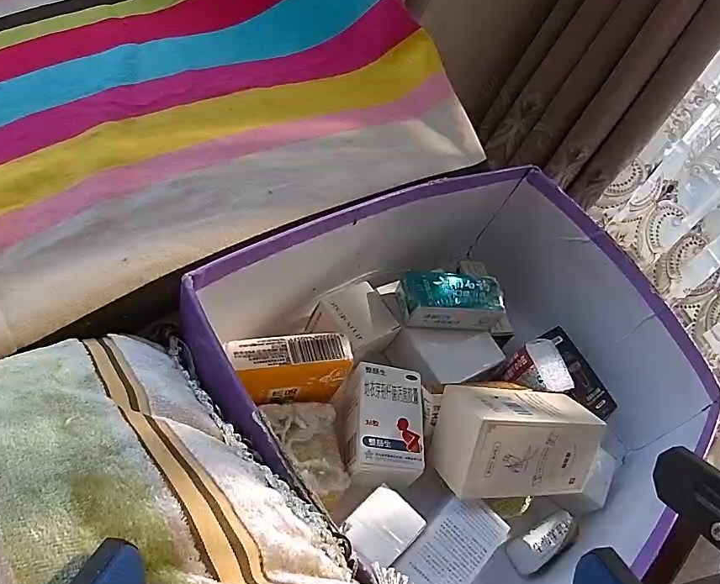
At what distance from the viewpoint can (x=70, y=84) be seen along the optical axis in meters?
0.302

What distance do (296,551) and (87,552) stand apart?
54 mm

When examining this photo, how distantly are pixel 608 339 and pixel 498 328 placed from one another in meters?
0.100

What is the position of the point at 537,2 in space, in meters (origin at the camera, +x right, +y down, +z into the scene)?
(0.337, -0.584, 0.864)

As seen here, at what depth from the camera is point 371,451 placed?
0.280 metres

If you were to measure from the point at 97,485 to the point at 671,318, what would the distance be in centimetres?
39.1

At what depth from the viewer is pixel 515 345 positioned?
1.383 feet

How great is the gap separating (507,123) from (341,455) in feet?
2.961

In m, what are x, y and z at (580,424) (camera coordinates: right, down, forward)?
(0.133, 0.075, 0.285)

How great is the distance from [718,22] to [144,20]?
0.846 metres

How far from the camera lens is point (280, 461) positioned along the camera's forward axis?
0.597 ft

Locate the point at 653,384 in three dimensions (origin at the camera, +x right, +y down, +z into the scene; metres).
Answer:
(0.237, 0.065, 0.367)

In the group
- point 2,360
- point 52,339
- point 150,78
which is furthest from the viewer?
point 150,78

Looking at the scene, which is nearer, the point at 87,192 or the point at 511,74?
the point at 87,192

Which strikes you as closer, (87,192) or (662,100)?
(87,192)

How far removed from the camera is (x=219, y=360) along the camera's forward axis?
20.5 cm

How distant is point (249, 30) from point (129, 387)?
1.191 feet

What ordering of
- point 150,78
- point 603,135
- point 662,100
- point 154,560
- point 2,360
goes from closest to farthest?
point 154,560 → point 2,360 → point 150,78 → point 662,100 → point 603,135

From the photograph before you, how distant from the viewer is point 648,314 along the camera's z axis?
36.3 cm

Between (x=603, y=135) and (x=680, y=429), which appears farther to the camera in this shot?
(x=603, y=135)

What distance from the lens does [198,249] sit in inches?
9.61

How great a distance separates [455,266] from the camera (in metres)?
0.455

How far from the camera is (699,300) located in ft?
3.009
